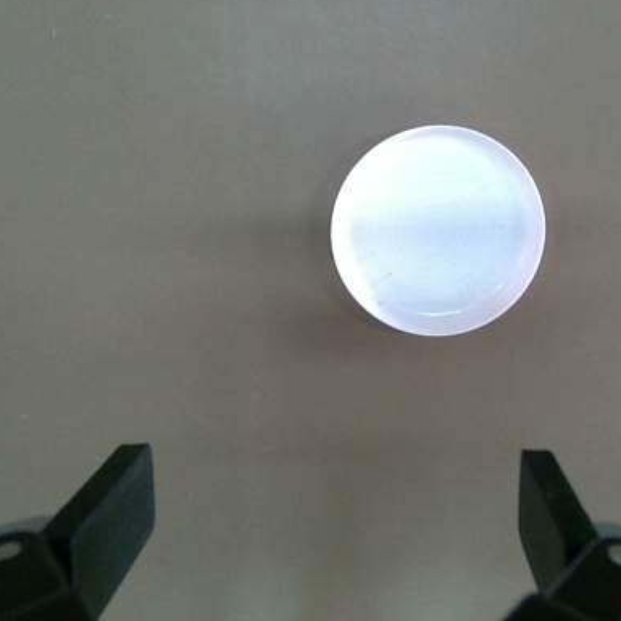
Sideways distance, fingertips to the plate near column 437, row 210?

right: 6.3cm

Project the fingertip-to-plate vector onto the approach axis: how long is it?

~39.4cm

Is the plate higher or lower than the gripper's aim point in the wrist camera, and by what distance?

up: 3.8cm

